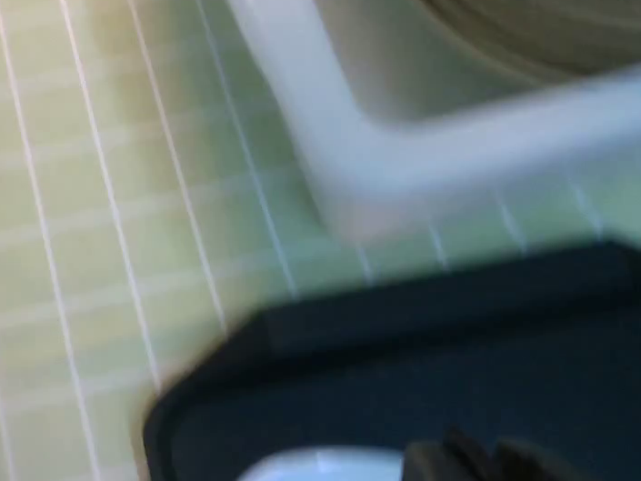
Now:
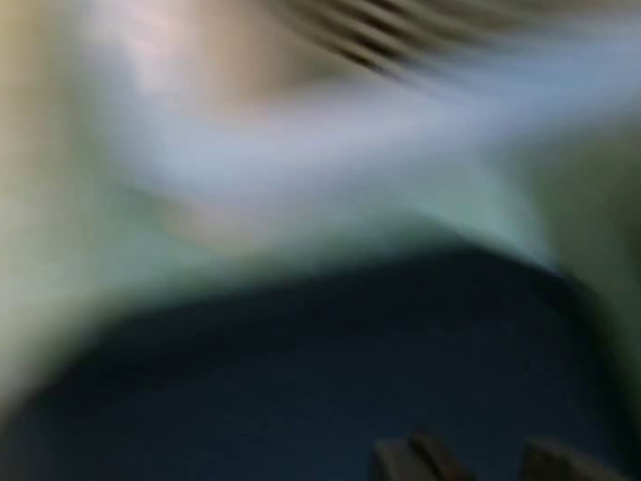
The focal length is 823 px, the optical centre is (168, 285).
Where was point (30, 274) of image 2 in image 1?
[188, 264]
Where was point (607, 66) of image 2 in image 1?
out of view
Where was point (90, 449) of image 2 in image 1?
[247, 440]
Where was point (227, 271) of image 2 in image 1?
[386, 269]
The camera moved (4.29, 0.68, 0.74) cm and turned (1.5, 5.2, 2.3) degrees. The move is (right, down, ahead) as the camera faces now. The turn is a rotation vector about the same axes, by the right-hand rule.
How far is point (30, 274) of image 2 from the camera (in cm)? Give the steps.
Match in image 1: (188, 264)
Lens distortion: small
With the camera's turn undone = (188, 264) rotated by (-1.5, -5.2, -2.3) degrees = (113, 286)
Parallax in x = 113 - 30 = 83 px
Pixels from centre = 113 - 168 = -55 px
Depth = (focal length · move right - pixels from centre · move ahead) / parallax = (823 · 4.29 - (-55) · 0.74) / 83 = (3530.67 - (-40.7)) / 83 = 3571.37 / 83 = 43.0 cm
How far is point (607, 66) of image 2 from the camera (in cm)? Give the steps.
Match in image 1: out of view, so can't triangulate
Estimated depth ≈ 30.4 cm
